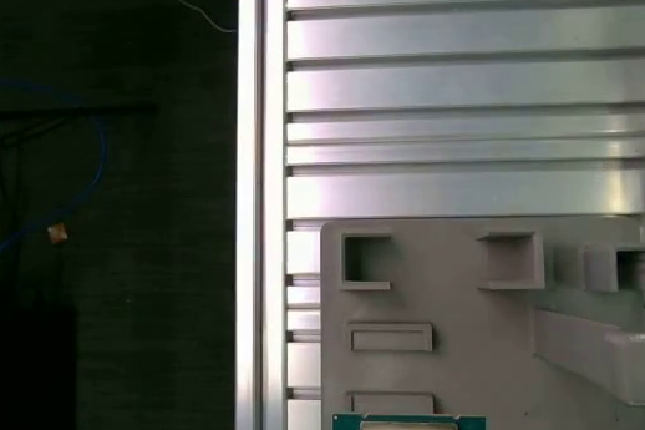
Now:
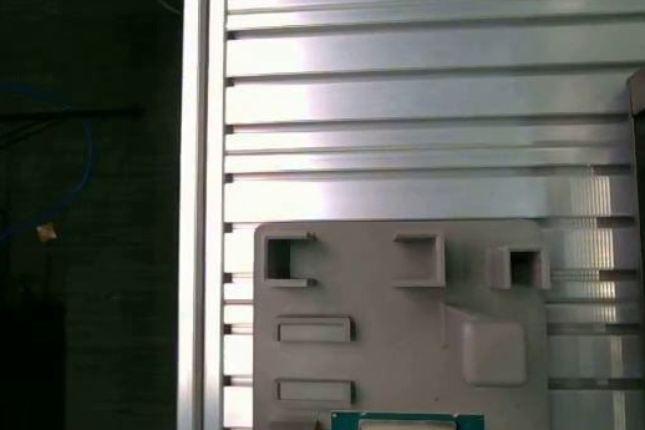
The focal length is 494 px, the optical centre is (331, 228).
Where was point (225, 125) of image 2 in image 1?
[286, 113]
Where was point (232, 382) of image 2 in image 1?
[295, 394]
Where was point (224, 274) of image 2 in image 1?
[286, 276]
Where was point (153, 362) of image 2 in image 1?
[168, 366]
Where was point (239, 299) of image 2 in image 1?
[304, 304]
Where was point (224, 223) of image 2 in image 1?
[286, 220]
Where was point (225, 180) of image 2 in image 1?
[287, 173]
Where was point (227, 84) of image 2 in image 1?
[287, 68]
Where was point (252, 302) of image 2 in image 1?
[319, 306]
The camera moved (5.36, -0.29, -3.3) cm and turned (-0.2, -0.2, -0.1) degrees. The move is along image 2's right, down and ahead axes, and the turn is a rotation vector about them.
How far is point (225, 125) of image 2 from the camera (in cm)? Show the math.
In image 1: (286, 113)
Lens distortion: small
With the camera's turn undone = (286, 113) rotated by (0.2, 0.2, 0.1) degrees = (288, 111)
Disparity in x = 288 - 225 = 63 px
Pixels from centre = 288 - 331 = -43 px
Depth = (focal length * move right - pixels from centre * move ahead) / disparity = (494 * 5.36 - (-43) * (-3.3)) / 63 = (2647.84 - 141.9) / 63 = 2505.94 / 63 = 39.8 cm
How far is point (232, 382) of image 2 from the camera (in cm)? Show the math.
In image 1: (295, 394)
Lens distortion: small
With the camera's turn undone = (295, 394) rotated by (0.2, 0.2, 0.1) degrees = (296, 392)
Disparity in x = 296 - 232 = 64 px
Pixels from centre = 296 - 331 = -35 px
Depth = (focal length * move right - pixels from centre * move ahead) / disparity = (494 * 5.36 - (-35) * (-3.3)) / 64 = (2647.84 - 115.5) / 64 = 2532.34 / 64 = 39.6 cm
